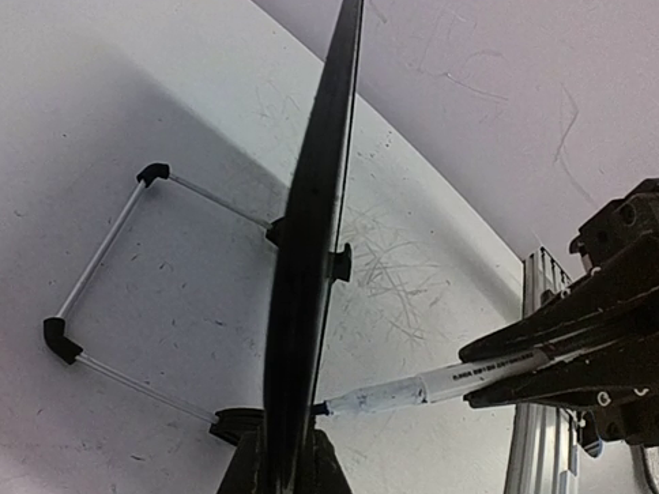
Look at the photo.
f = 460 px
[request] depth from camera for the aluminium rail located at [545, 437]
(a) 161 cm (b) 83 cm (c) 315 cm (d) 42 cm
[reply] d
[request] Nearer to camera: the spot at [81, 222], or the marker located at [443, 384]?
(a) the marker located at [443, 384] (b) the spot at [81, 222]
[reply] a
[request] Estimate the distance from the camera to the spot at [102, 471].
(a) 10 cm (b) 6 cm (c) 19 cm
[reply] c
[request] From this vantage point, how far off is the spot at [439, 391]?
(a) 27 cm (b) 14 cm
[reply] b
